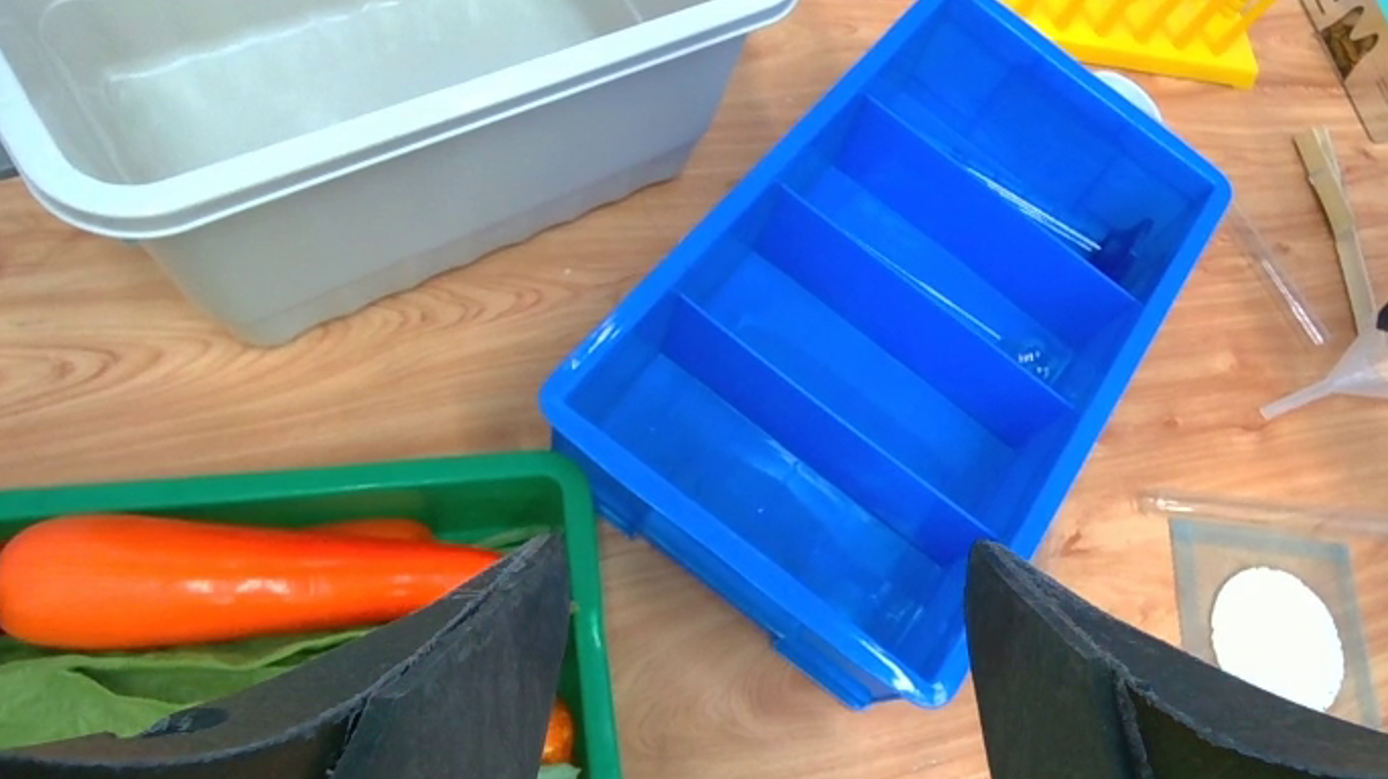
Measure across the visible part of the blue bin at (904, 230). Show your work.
Actual size ≈ 19.6 cm
Opposite edges: (726, 198), (1077, 471)
Size in the image = √((1077 - 726)² + (471 - 198)²) = 445 px
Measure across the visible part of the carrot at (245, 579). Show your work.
Actual size ≈ 3.8 cm
Opposite edges: (245, 526), (245, 635)
Size in the image = 635 - 526 = 109 px
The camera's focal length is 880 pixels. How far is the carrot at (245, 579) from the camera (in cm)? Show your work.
Depth = focal length × actual size / size in the image = 880 × 3.8 / 109 = 30.7 cm
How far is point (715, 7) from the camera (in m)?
0.345
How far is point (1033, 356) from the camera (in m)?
0.495
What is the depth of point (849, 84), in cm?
42.9
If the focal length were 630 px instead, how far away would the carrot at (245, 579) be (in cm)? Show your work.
Depth = focal length × actual size / size in the image = 630 × 3.8 / 109 = 22.0 cm
